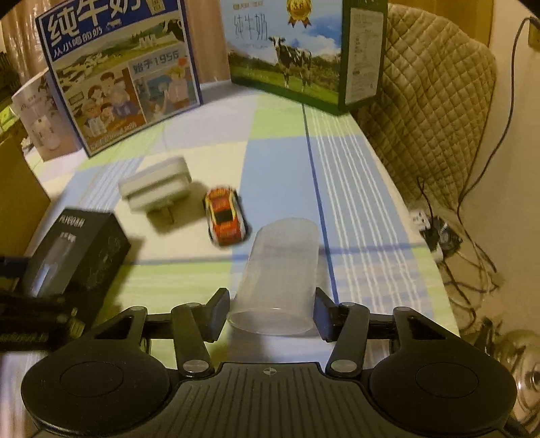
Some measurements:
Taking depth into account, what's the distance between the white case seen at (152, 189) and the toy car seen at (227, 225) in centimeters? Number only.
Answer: 7.0
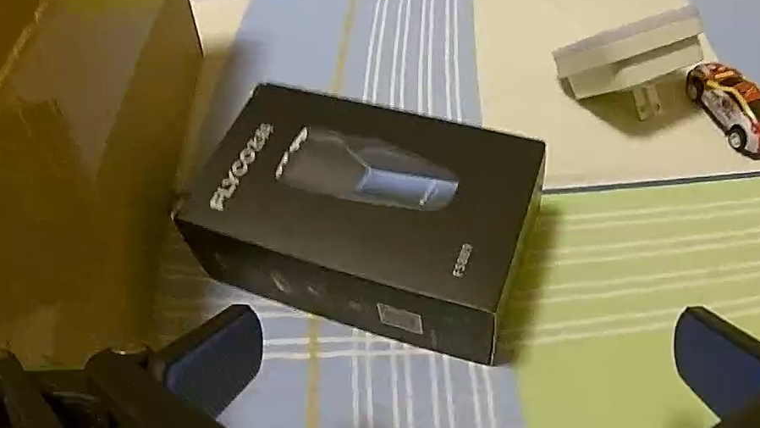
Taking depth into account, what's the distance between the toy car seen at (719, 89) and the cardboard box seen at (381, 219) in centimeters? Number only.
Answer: 19.7
